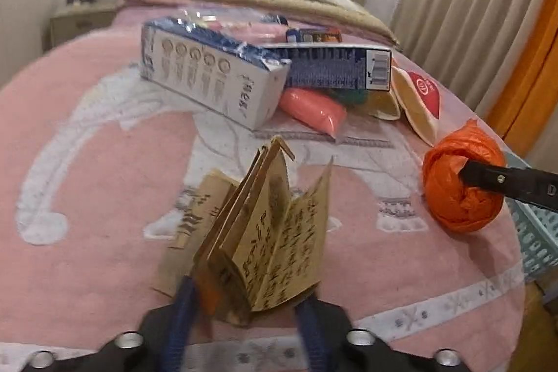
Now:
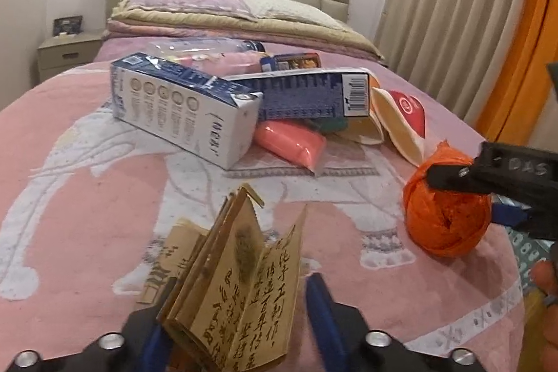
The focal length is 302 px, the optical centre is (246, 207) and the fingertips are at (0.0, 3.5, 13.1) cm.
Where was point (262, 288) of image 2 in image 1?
[291, 233]
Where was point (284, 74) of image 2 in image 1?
[311, 46]
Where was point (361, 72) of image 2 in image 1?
[383, 49]
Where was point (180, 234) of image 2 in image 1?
[212, 183]
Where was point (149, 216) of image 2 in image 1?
[179, 168]
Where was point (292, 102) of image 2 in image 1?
[317, 72]
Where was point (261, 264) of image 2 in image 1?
[289, 214]
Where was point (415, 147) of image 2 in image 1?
[429, 126]
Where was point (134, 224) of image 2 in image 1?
[164, 175]
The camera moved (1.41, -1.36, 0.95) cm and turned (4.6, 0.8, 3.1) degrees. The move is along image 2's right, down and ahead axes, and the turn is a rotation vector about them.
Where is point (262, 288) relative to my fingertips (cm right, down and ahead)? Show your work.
Match in image 1: (291, 233)
Lens distortion: small
With the camera's turn undone = (291, 233) rotated by (-4.6, -0.8, -3.1) degrees = (289, 255)
Shift in y = 255 - 288 = -33 px
Pixels from centre = 255 - 207 = 48 px
Depth = (focal length * move down - pixels from centre * move ahead) / shift = (302 * (-1.36) - 48 * 0.95) / (-33) = (-410.72 - 45.6) / (-33) = -456.32 / (-33) = 13.8 cm
Right of the camera = (x - centre x) * depth / focal length = (262 - 246) * 13.8 / 302 = 0.7 cm
Down from the camera = (y - centre y) * depth / focal length = (288 - 207) * 13.8 / 302 = 3.7 cm
Offset = (right, down, depth) - fingertips = (0.7, 3.7, 13.8) - (0.0, 3.5, 13.1) = (0.7, 0.2, 0.7) cm
If I closed now, would that point be between the fingertips? maybe
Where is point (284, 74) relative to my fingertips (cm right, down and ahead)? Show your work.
Match in image 1: (311, 46)
Lens distortion: too large to triangulate
Estimated depth ~ 22.0 cm
Right of the camera ~ 3.0 cm
Down from the camera ~ -10.4 cm
Offset = (right, down, depth) - fingertips = (3.0, -10.4, 22.0) - (0.0, 3.5, 13.1) = (3.0, -13.9, 8.9) cm
If I closed now, would that point be between the fingertips? no
